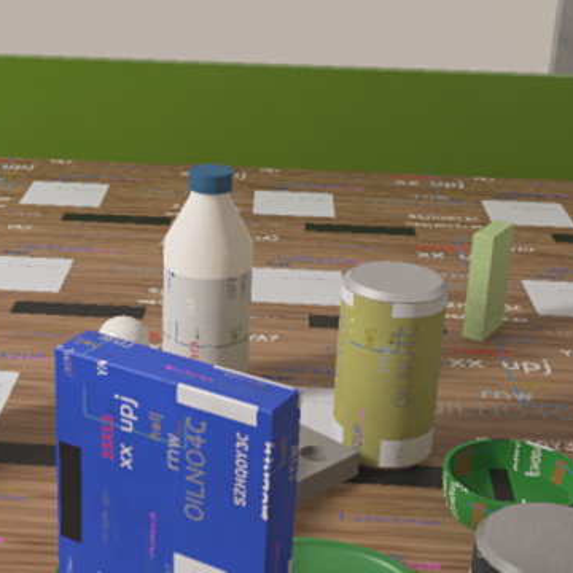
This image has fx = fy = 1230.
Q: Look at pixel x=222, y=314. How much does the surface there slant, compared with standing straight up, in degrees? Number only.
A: 0
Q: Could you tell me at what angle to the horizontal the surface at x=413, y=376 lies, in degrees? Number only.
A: 90
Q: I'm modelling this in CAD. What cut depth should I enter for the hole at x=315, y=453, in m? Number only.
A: 0.007
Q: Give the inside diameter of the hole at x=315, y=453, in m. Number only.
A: 0.021
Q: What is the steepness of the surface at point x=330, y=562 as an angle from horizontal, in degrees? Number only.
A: 14
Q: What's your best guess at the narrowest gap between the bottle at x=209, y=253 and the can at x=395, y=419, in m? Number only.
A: 0.077
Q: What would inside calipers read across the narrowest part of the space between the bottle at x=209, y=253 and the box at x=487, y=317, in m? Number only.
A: 0.206
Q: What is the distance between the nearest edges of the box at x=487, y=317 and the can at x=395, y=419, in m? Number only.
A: 0.177
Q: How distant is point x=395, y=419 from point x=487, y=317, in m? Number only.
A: 0.248
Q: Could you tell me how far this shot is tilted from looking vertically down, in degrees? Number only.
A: 69
